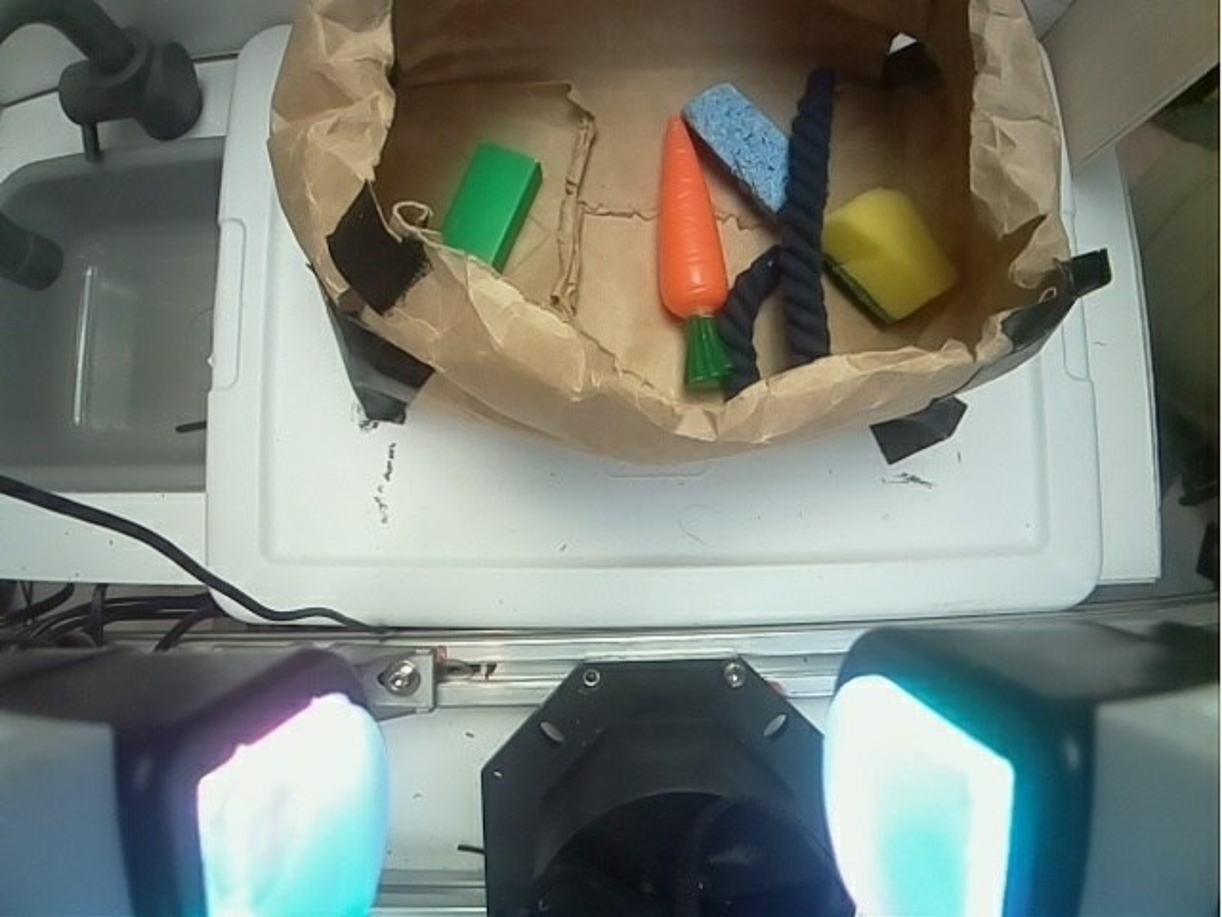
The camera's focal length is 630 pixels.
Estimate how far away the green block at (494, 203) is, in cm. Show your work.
Real size ≈ 3.3 cm
Endpoints: (457, 187), (525, 218)
Apparent size = sqrt((525 - 457)^2 + (218 - 187)^2) = 75 px
Distance = focal length * real size / apparent size = 630 * 3.3 / 75 = 27.7 cm
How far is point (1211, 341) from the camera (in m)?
0.28
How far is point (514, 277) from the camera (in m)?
0.29
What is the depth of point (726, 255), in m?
0.29
